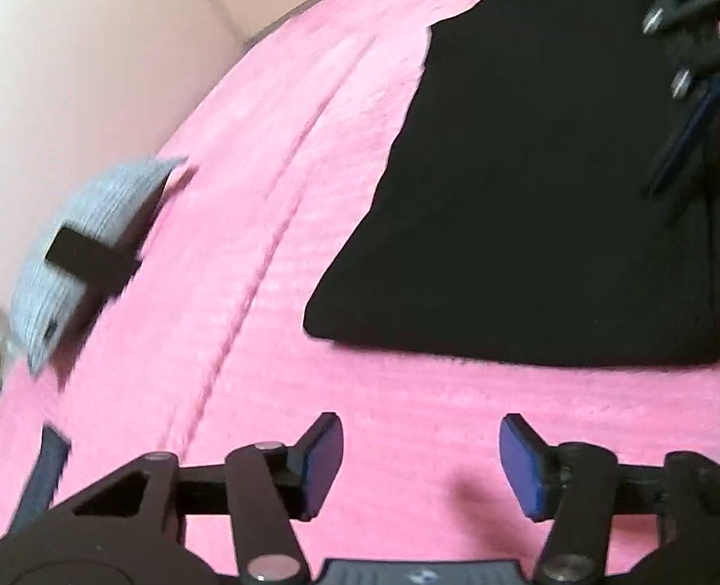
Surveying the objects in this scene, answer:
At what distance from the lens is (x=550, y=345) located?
0.194m

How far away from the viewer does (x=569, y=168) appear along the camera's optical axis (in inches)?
9.54

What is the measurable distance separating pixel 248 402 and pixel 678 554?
28.6 centimetres

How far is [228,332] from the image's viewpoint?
38.4 centimetres

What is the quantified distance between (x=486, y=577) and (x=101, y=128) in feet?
4.509

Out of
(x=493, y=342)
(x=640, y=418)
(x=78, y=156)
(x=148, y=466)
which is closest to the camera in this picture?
(x=148, y=466)

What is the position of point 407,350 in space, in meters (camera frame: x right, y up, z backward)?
(0.023, -0.028, -0.246)

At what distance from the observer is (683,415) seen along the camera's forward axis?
0.145m

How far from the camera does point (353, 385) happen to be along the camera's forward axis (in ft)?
0.851

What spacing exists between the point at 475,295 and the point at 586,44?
0.214 meters

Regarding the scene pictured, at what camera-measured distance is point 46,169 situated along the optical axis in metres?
1.080

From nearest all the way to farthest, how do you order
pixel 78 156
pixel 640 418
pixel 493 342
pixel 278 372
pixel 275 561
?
pixel 275 561, pixel 640 418, pixel 493 342, pixel 278 372, pixel 78 156

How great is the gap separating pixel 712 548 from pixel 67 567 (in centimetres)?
9.4

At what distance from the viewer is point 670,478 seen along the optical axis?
0.077 meters

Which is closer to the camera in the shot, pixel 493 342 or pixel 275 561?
pixel 275 561

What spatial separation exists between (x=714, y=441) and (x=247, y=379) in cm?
27.7

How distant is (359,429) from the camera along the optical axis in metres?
0.239

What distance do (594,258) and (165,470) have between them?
187 mm

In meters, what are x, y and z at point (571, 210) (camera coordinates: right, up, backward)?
(0.101, 0.041, -0.225)

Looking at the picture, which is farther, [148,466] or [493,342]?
[493,342]

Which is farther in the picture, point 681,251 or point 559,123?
point 559,123

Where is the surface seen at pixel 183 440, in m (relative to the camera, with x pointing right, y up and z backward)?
(-0.133, -0.106, -0.345)

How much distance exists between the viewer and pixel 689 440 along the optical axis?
138mm
